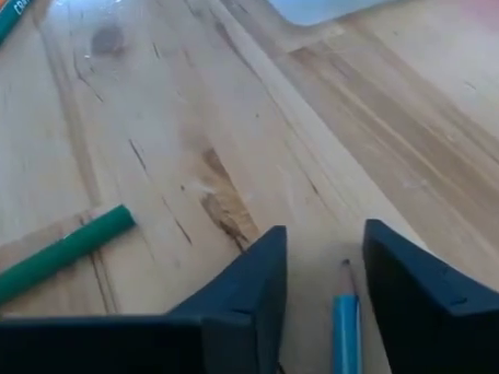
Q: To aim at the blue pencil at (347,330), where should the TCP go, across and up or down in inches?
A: right: 0.2 inches, then down: 0.6 inches
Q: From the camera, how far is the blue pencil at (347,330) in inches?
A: 3.7 inches
